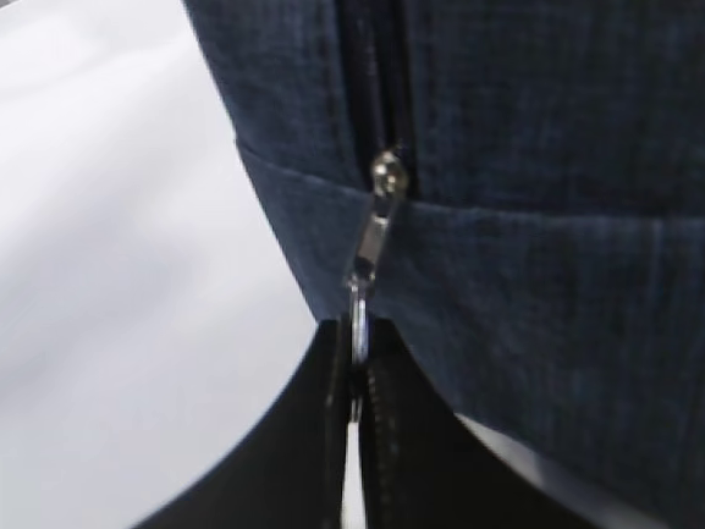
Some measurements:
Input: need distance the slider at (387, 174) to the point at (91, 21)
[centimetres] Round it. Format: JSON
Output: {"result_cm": 51}
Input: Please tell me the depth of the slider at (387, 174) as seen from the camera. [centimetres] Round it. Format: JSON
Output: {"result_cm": 10}
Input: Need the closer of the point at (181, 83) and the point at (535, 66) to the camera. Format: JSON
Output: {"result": "point at (535, 66)"}
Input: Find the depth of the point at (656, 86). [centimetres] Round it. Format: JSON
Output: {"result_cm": 7}
